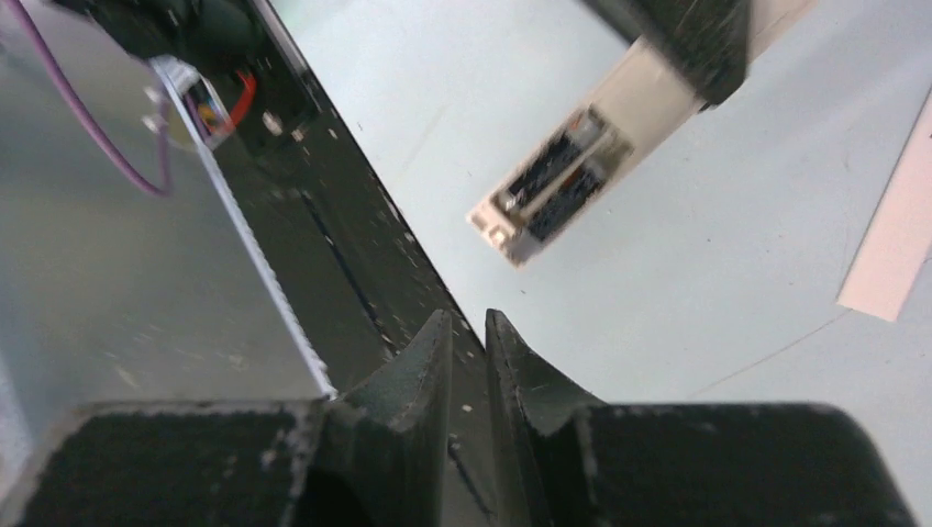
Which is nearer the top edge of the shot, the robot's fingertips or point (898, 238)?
point (898, 238)
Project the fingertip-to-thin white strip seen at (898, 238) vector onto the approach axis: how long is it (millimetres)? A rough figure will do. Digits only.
93
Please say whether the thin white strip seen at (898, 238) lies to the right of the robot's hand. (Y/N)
Y
